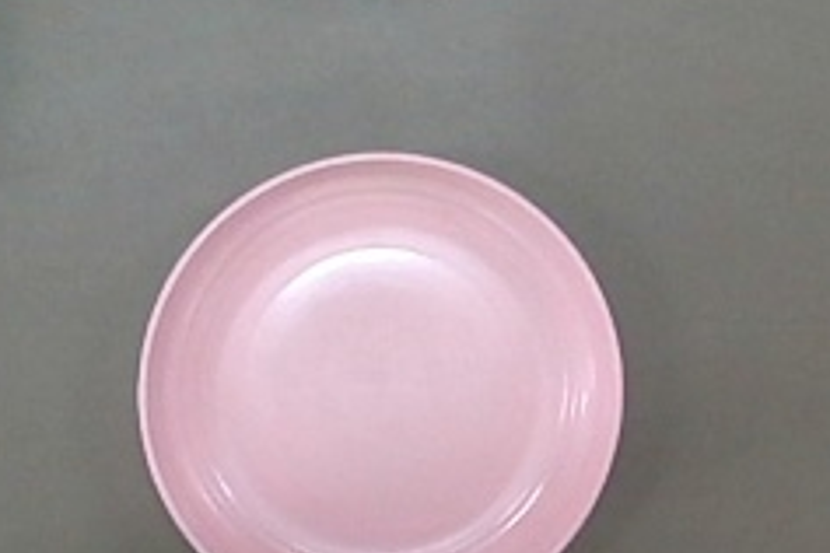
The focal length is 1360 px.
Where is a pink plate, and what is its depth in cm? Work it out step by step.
Location: (379, 404)
Edge pixels: (141, 393), (621, 393)
Apparent span = 621 - 141 = 480 px
Actual span ~ 19.6 cm
Distance from the camera = focal length * actual span / apparent span = 1360 * 19.6 / 480 = 55.5 cm
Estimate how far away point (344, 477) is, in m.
0.57
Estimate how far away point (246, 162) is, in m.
0.57
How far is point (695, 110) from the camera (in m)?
0.58
